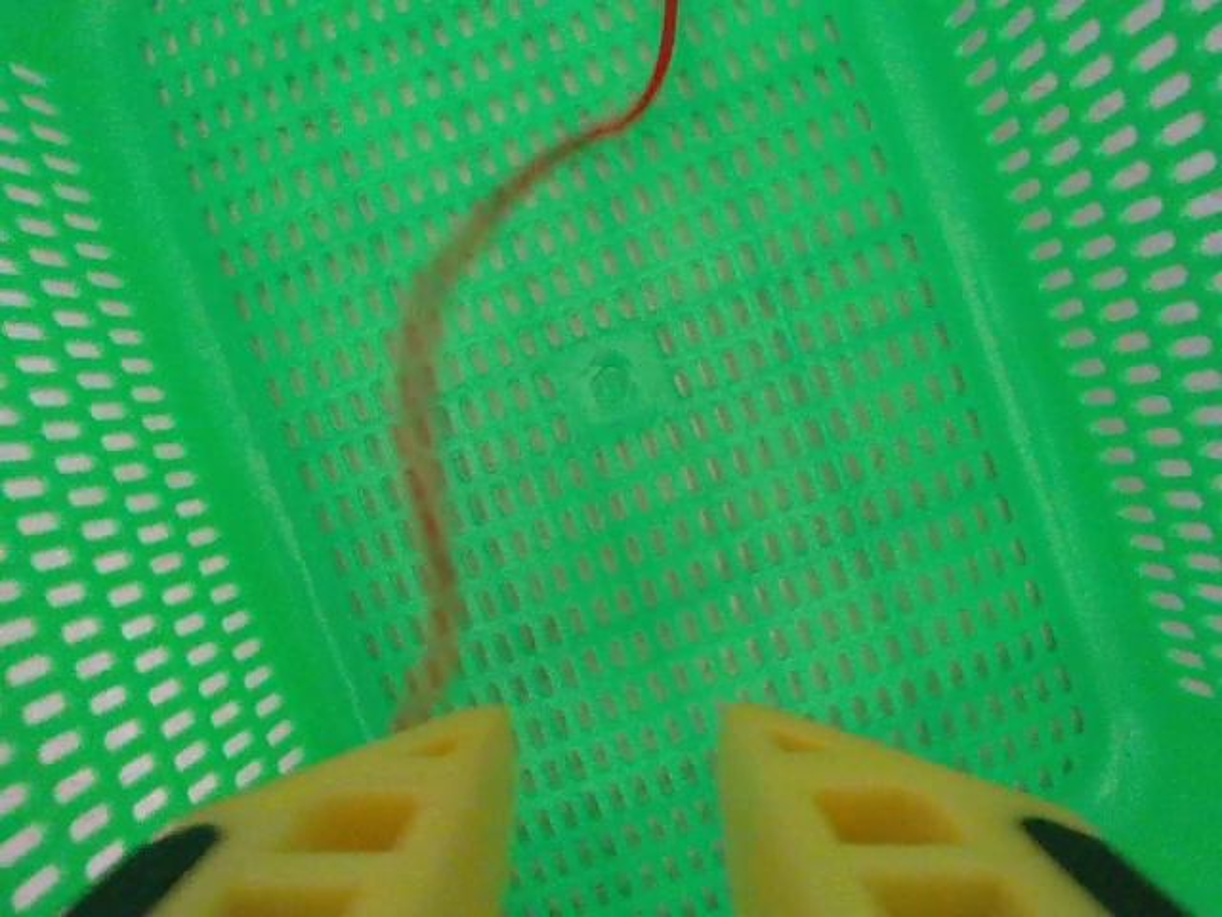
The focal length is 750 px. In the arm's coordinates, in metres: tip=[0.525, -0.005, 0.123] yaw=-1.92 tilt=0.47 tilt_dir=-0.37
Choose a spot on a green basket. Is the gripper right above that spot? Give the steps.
Green basket: at (113, 478)
Spot straight below the gripper: (608, 603)
Error right in the picture ≈ -0.102 m
Error up in the picture ≈ 0.033 m
Picture right, in the arm's axes = (cos(yaw), sin(yaw)) = (cos(-1.92), sin(-1.92)) = (-0.342, -0.940)
Picture up, in the arm's axes = (-sin(yaw), cos(yaw)) = (0.940, -0.342)
Move = error right · picture right + error up · picture up = -0.102 · (-0.342, -0.940) + 0.033 · (0.940, -0.342) = (0.066, 0.085) m
Goal = tip + move = (0.525, -0.005) + (0.066, 0.085) = (0.591, 0.080) m
Distance to move = √(0.066² + 0.085²) = 0.108 m
Lined up (within 0.02 m)? 0.108 ≥ 0.02, so no
